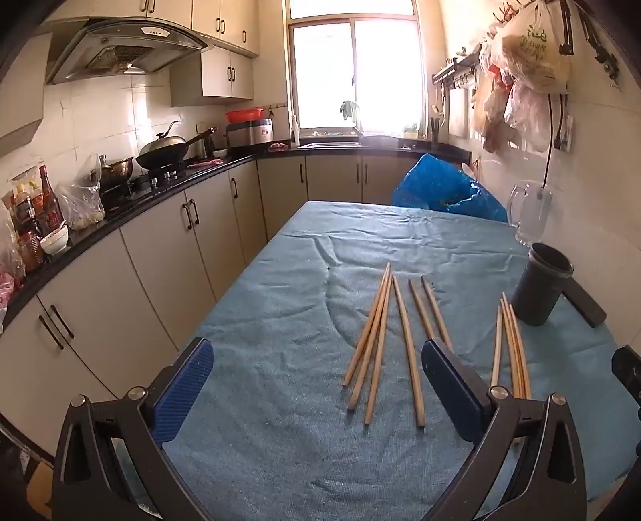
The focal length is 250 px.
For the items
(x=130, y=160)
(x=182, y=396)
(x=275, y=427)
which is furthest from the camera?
(x=130, y=160)

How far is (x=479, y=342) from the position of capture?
251mm

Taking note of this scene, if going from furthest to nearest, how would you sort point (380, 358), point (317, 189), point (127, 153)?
1. point (317, 189)
2. point (127, 153)
3. point (380, 358)

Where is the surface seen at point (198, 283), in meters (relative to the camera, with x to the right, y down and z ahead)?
(-0.604, 0.075, 1.134)

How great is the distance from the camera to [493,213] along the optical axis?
0.675 metres

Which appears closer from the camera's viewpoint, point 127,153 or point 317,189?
point 127,153

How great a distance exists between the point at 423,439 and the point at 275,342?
191mm

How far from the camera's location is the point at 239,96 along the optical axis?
1574 millimetres

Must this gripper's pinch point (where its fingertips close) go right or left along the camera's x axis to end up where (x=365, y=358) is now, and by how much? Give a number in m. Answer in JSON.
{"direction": "right", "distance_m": 0.050}

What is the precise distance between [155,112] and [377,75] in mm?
1742

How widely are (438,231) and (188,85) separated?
172.8 centimetres

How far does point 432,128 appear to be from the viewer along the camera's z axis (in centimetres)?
157.2

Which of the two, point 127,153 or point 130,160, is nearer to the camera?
point 130,160

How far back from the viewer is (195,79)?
1.110 m

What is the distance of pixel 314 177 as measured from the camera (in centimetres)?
156.4

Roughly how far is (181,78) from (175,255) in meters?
1.282

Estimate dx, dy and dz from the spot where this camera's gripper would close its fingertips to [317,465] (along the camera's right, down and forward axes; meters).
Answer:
(-0.001, 0.125, 0.022)

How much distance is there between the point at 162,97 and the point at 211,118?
59.3cm

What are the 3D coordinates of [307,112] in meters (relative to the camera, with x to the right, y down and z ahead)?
(-0.093, -1.400, 1.896)

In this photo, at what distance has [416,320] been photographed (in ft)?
0.968

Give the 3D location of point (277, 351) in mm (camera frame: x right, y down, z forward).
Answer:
(-45, 93, 261)

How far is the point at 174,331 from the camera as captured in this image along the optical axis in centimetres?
97.5

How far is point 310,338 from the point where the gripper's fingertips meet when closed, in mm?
156

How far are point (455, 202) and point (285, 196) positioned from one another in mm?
1167

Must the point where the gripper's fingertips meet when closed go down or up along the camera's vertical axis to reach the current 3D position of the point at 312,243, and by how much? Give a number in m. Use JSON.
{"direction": "up", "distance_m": 0.083}

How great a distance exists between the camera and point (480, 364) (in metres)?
0.223

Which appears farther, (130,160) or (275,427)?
(130,160)
